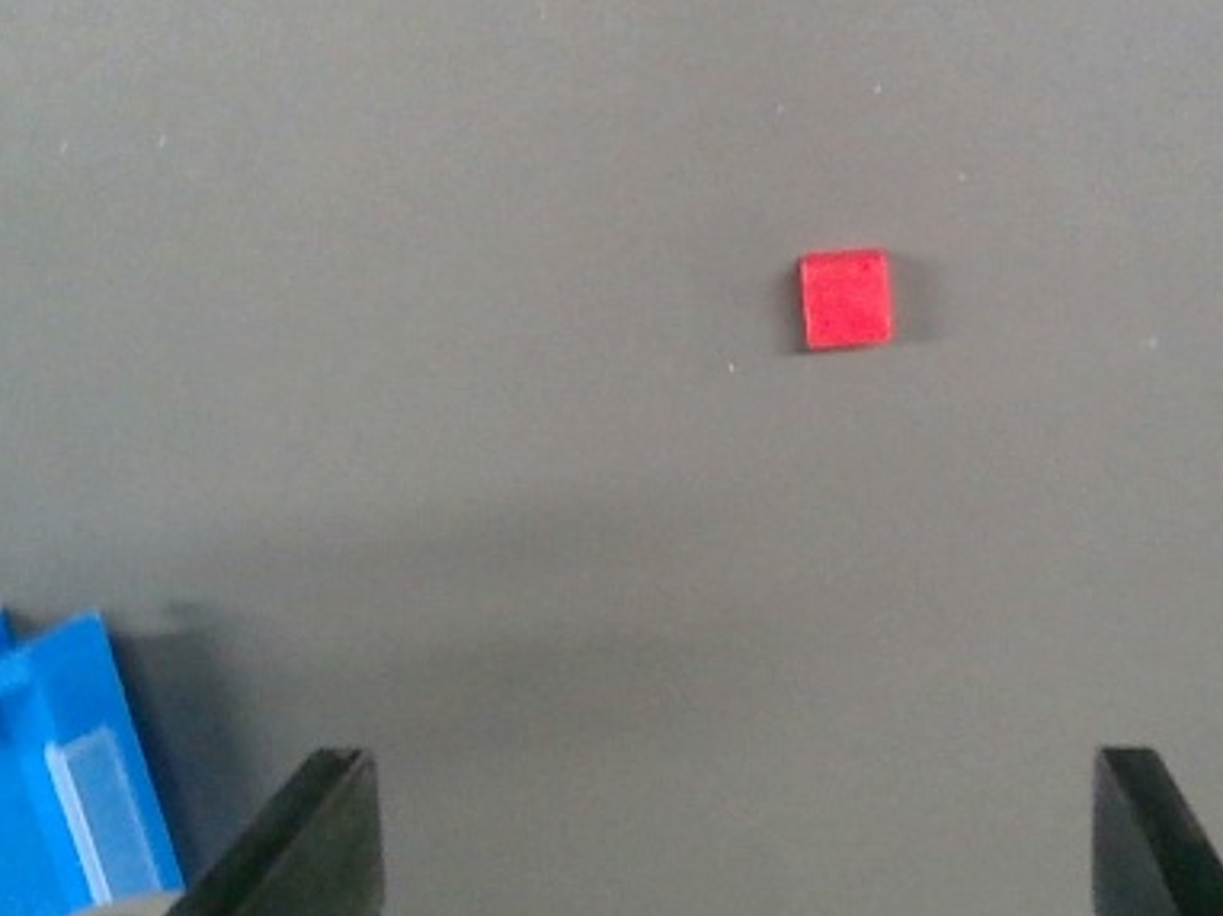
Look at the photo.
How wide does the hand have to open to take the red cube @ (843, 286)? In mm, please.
36
